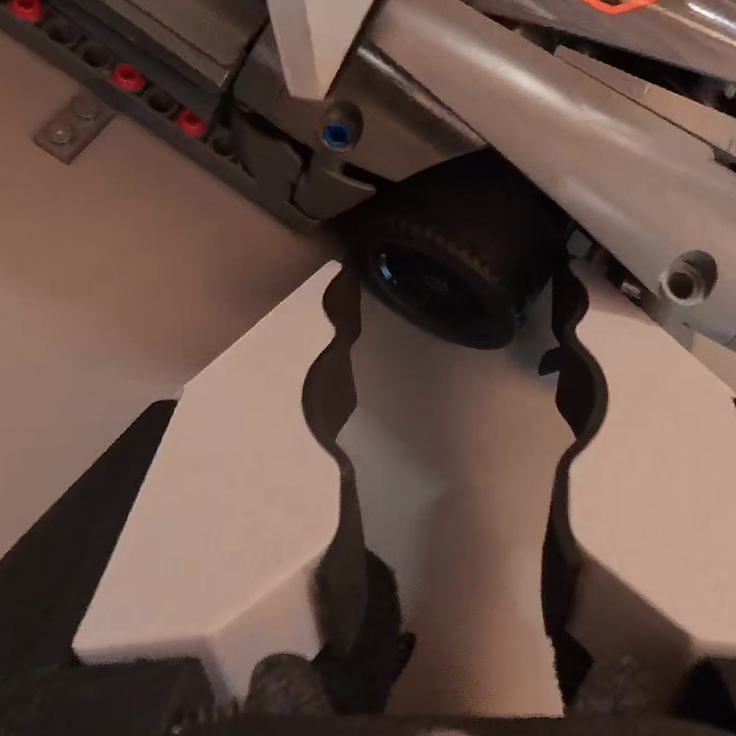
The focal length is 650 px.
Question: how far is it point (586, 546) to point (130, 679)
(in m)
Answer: It comes to 0.046 meters.

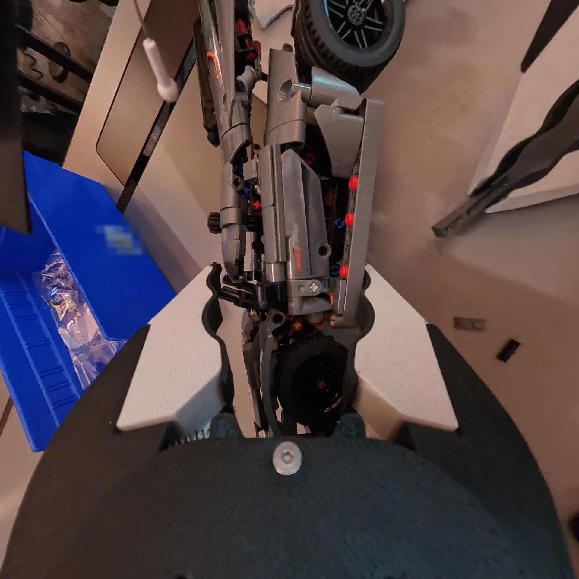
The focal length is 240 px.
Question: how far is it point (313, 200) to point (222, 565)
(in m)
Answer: It comes to 0.110 meters.

